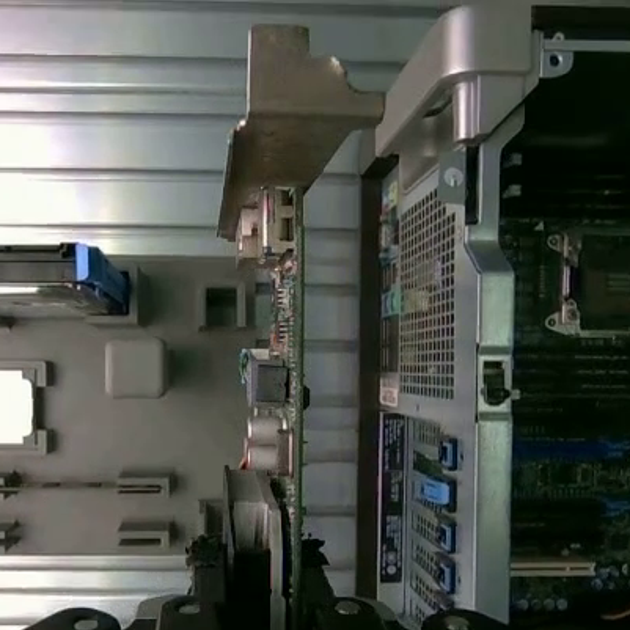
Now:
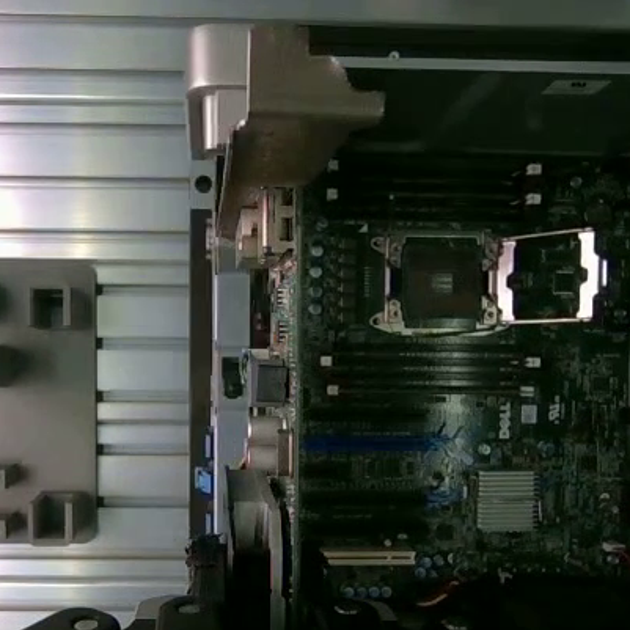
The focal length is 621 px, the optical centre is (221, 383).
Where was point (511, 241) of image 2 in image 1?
out of view
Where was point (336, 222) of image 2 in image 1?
[513, 219]
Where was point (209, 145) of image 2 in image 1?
[462, 134]
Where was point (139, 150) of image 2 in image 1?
hidden
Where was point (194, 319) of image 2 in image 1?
[362, 321]
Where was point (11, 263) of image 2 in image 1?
[168, 260]
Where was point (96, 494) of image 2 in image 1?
hidden
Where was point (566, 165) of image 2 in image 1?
out of view
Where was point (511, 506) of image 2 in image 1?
out of view
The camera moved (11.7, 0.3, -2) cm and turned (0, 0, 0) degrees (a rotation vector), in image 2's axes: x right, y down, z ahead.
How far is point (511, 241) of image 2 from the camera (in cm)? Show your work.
Same point in image 1: out of view, so can't triangulate
Depth by eye ~ 43.3 cm
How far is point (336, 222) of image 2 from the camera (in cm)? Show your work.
Same point in image 1: (513, 219)
Lens distortion: small
With the camera's turn undone = (513, 219) rotated by (0, 0, 0) degrees = (513, 219)
Shift in x = 513 - 336 = 177 px
Pixels from centre = 513 - 221 = 292 px
Depth = (focal length * move right - pixels from centre * move ahead) / shift = (621 * 11.7 - 292 * (-2)) / 177 = (7265.7 - (-584)) / 177 = 7849.7 / 177 = 44.3 cm
